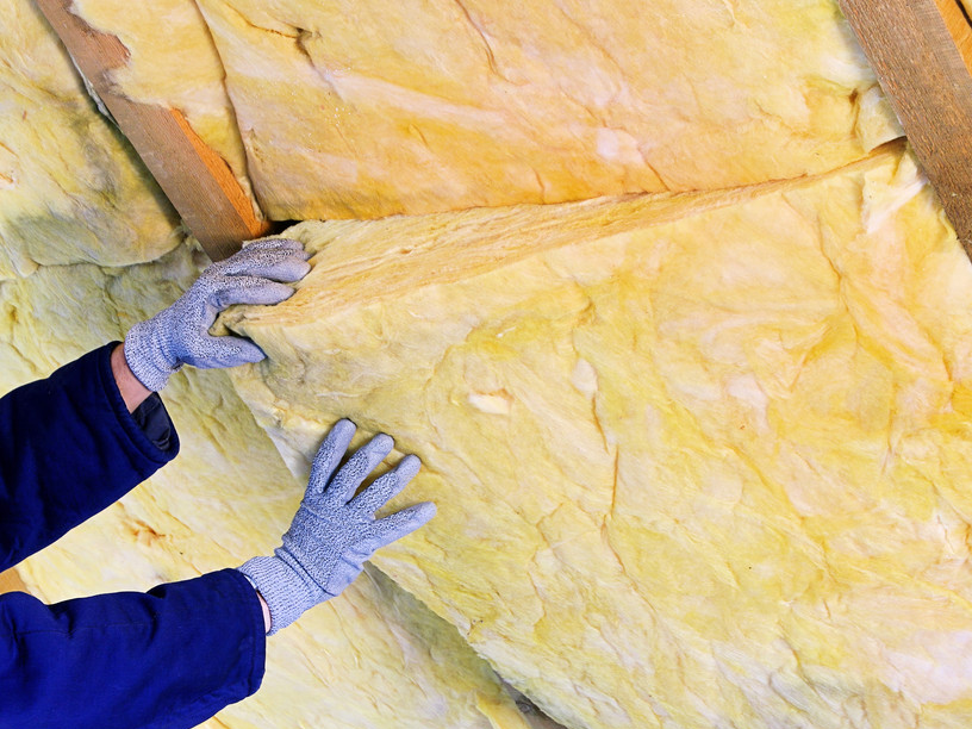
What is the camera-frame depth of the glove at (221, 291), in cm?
290.0
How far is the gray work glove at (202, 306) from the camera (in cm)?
290.0
